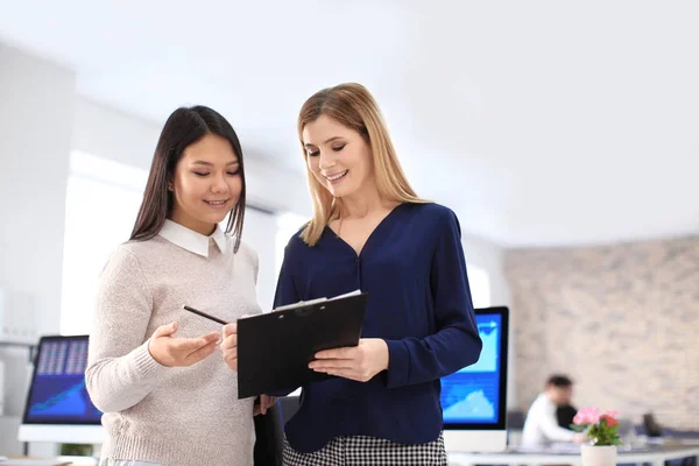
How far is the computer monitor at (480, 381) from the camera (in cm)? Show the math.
Opposite edges: (476, 308), (472, 451)
Real span ≈ 38.9 cm
Apparent span = sqrt((476 - 472)^2 + (451 - 308)^2) = 143 px
Focal length ≈ 820 px
Depth = focal length * real span / apparent span = 820 * 38.9 / 143 = 223.1 cm
